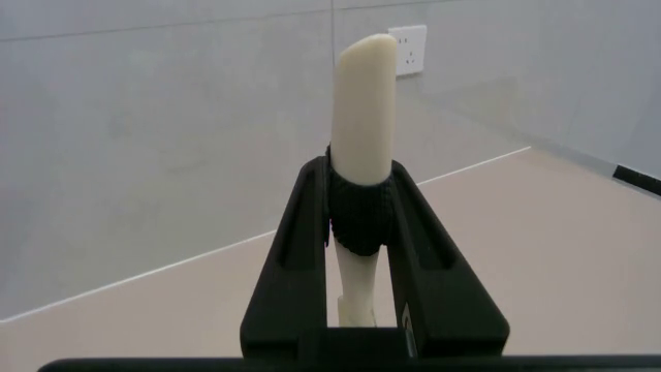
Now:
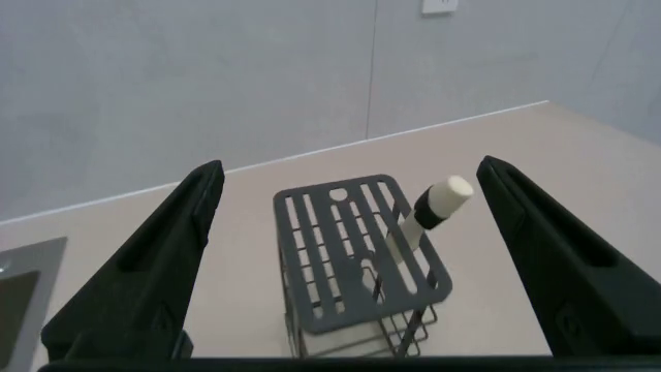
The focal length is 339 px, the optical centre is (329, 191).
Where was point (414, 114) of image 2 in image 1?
hidden
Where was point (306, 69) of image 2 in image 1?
[259, 147]
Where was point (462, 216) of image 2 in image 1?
hidden
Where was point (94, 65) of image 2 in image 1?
out of view
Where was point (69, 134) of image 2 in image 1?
out of view
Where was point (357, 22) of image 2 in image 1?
[312, 95]
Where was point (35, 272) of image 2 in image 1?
out of view
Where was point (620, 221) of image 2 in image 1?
[622, 301]
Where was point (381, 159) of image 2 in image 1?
hidden
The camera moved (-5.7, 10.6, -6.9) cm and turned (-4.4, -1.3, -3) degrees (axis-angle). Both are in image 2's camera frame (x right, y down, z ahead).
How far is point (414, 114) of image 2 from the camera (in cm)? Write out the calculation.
In image 1: hidden, so can't triangulate
Depth by eye ≈ 81.5 cm
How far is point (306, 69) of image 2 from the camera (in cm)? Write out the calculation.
In image 1: (259, 147)
Lens distortion: small
Corrected for the turn = (259, 147) rotated by (4.4, 1.3, 3) degrees = (269, 117)
Disparity in y = 117 - 69 = 48 px
Pixels from centre = 117 - 191 = -74 px
Depth = (focal length · move down - pixels from centre · move ahead) / disparity = (339 · 10.6 - (-74) · (-6.9)) / 48 = (3593.4 - 510.6) / 48 = 3082.8 / 48 = 64.2 cm
